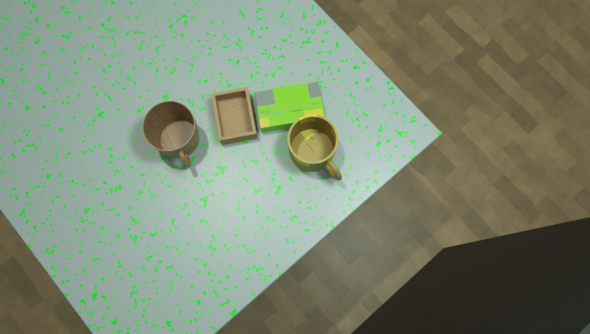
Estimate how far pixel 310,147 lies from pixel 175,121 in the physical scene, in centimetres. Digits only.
28.4
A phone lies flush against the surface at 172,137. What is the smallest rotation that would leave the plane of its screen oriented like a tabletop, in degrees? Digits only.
0
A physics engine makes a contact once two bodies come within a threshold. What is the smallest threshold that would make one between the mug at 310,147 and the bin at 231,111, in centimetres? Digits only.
6.6
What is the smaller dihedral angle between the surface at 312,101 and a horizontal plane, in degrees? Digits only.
0
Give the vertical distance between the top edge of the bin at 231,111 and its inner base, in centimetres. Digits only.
3.1
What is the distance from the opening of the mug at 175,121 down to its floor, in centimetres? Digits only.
8.9
